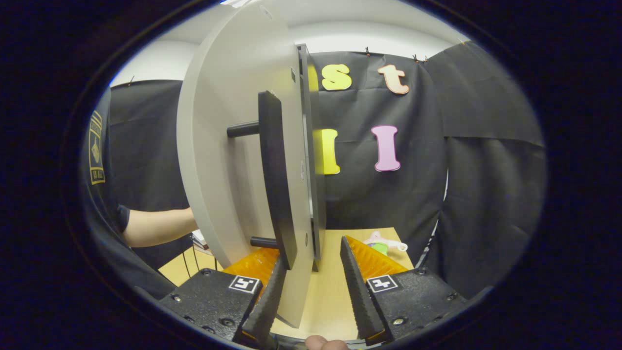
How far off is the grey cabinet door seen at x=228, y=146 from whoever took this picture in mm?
101 millimeters

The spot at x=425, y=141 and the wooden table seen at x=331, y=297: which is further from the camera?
the spot at x=425, y=141

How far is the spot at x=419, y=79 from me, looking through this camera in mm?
568 millimeters

